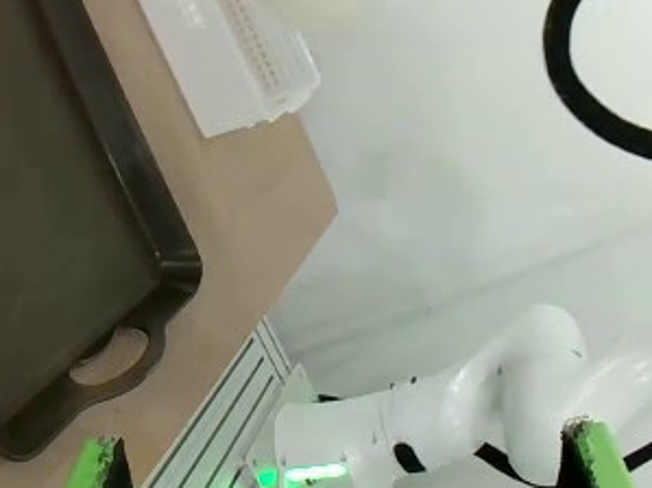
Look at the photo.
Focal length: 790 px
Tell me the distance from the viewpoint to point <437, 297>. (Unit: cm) 195.5 centimeters
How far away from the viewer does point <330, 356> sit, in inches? 82.0 inches
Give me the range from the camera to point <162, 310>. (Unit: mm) 581 millimeters
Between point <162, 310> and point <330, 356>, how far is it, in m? 1.527 meters
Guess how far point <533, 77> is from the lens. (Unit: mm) 1682 millimeters
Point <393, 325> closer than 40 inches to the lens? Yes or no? no
